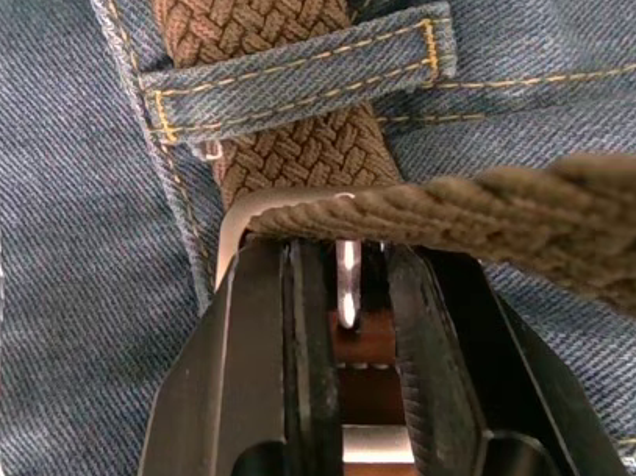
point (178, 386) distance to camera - 0.07m.
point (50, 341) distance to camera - 0.11m.
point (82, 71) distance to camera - 0.12m.
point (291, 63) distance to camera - 0.10m.
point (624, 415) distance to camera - 0.10m.
